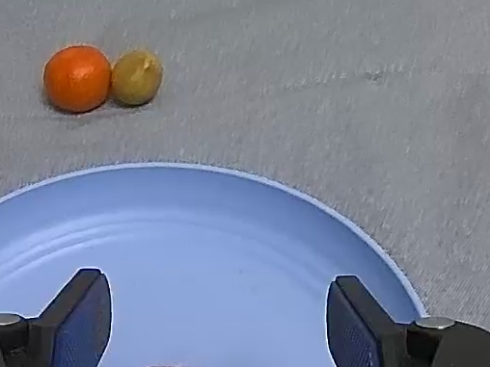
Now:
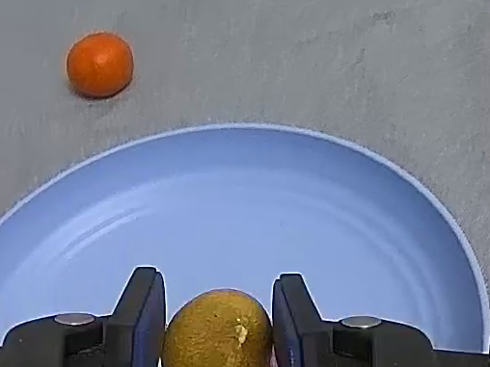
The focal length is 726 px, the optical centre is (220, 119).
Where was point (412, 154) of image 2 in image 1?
[384, 225]
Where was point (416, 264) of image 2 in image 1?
hidden
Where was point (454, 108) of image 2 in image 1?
[433, 184]
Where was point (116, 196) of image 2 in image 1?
[75, 219]
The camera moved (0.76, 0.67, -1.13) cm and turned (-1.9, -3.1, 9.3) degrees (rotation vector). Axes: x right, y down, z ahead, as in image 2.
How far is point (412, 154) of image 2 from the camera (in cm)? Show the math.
In image 1: (384, 225)
Lens distortion: too large to triangulate
Estimated depth ≈ 31.0 cm
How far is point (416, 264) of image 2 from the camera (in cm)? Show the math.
In image 1: hidden, so can't triangulate
Estimated depth ≈ 25.4 cm
